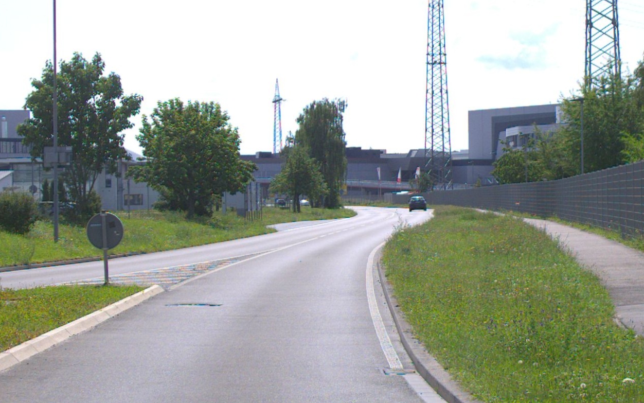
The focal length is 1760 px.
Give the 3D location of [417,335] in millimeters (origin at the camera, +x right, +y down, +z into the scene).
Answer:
(1011, 1405, 18583)

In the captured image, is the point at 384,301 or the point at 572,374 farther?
the point at 384,301

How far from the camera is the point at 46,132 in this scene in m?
66.9

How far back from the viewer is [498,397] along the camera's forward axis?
12.4 m

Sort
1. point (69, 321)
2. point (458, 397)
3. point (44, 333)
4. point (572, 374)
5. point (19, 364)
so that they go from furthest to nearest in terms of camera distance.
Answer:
point (69, 321) > point (44, 333) > point (19, 364) > point (458, 397) > point (572, 374)

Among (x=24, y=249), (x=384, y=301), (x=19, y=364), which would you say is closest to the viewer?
(x=19, y=364)

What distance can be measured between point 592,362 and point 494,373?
0.78 meters

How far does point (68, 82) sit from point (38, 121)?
187 centimetres

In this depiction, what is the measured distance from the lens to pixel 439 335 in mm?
17786

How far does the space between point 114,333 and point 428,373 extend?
17.0ft

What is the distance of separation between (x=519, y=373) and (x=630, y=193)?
3856 cm

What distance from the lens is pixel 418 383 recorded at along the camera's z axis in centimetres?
1481

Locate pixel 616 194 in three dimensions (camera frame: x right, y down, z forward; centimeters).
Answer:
(968, -23, 5771)

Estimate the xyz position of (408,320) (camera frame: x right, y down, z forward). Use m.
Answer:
(1.07, 1.46, 21.69)

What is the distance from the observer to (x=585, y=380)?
12.2 meters

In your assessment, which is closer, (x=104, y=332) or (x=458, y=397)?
(x=458, y=397)

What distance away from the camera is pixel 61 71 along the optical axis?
6643cm

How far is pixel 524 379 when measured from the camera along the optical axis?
506 inches

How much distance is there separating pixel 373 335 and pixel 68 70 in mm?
48520

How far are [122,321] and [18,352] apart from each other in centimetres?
521

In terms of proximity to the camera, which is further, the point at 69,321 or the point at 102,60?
the point at 102,60

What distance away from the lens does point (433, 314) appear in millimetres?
20250

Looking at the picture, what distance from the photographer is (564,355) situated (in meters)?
13.7
